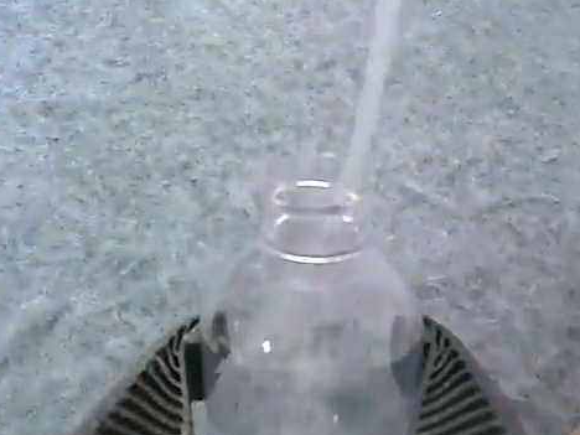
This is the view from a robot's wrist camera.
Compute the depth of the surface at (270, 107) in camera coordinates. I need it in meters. ~0.304 meters
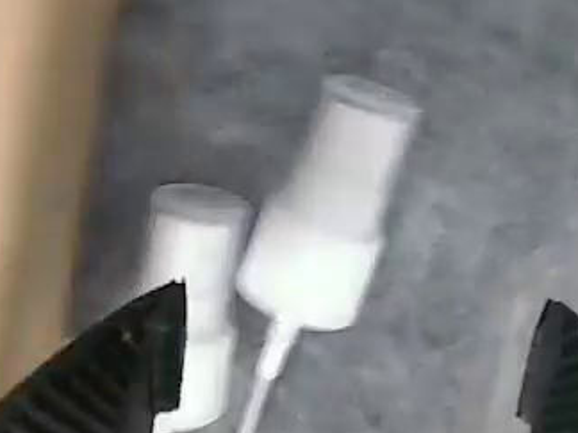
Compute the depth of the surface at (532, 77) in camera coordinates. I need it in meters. ~0.145 meters
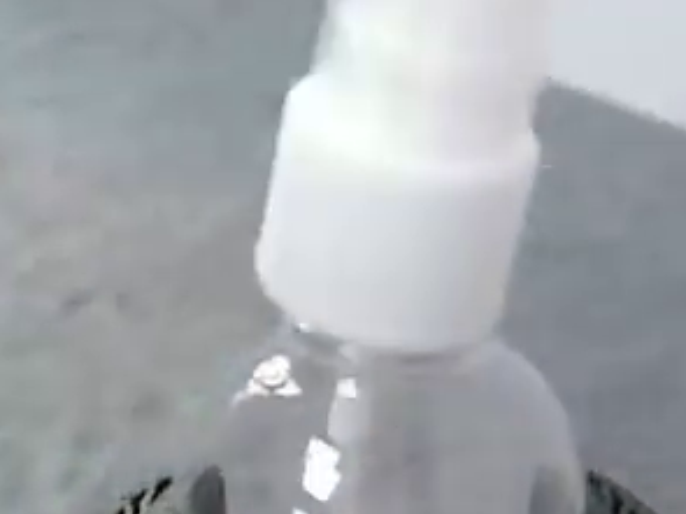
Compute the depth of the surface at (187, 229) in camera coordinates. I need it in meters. ~0.489 meters
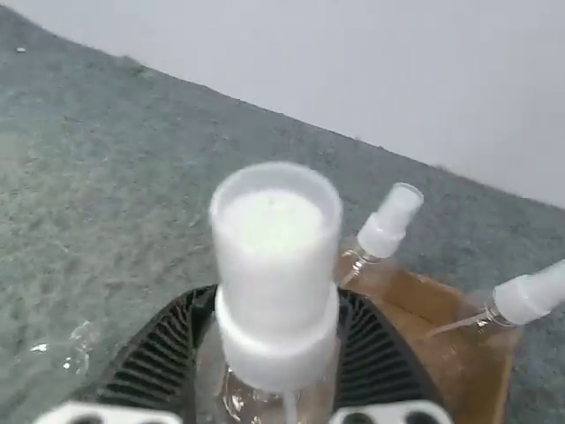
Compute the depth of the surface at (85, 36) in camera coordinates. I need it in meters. ~0.656 meters
